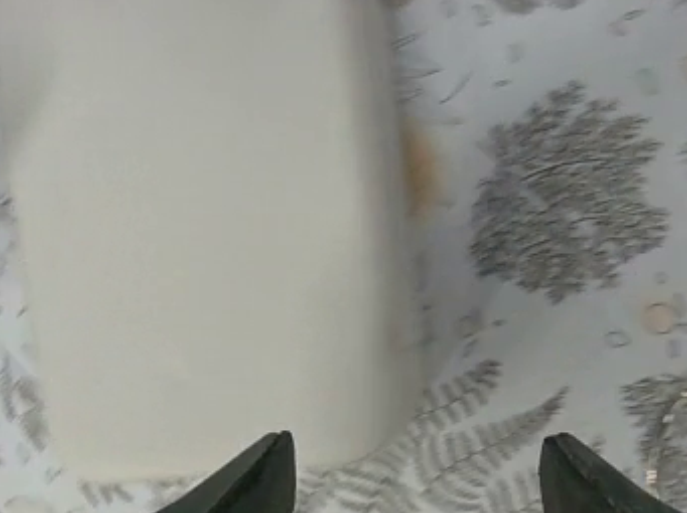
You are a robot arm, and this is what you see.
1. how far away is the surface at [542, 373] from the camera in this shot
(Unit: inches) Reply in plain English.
I'd estimate 9.1 in.
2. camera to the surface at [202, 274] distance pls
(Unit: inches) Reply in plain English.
8.4 in or so.
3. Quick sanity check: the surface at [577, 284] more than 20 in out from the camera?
nope
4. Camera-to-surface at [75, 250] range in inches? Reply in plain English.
Roughly 8.9 in.
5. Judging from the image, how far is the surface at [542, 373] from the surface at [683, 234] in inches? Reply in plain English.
Estimated: 2.3 in.
